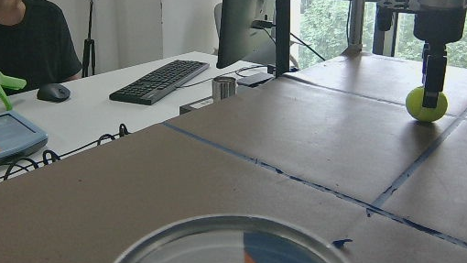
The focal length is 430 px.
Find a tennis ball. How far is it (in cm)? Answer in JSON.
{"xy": [425, 115], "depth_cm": 76.1}
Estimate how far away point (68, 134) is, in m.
0.988
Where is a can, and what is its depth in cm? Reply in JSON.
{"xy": [217, 250], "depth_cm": 45.4}
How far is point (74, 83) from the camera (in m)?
1.387
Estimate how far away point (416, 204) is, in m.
0.528
